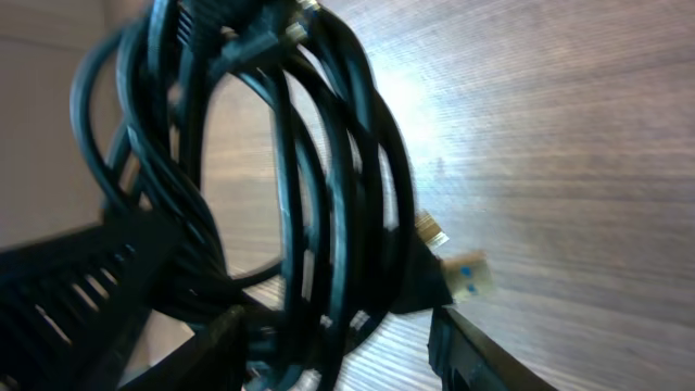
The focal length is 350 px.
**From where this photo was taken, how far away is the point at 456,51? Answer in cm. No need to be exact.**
25 centimetres

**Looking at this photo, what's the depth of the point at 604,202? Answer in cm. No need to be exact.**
20 centimetres

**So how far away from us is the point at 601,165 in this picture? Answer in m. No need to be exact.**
0.20 metres

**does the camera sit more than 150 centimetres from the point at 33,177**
nope

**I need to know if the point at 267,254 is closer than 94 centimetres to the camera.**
yep

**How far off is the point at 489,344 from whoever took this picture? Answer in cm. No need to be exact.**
7 centimetres

